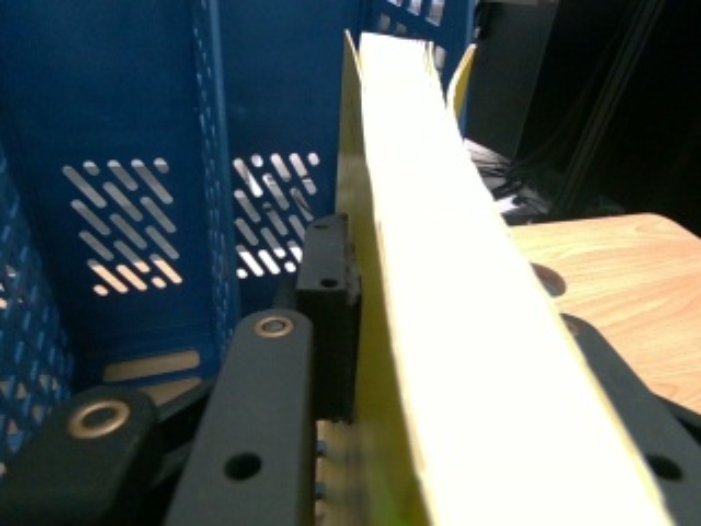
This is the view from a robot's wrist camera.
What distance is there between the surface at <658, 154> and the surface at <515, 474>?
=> around 1.64 m
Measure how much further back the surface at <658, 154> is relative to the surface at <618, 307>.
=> around 0.96 m
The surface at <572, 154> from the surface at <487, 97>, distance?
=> around 0.46 m
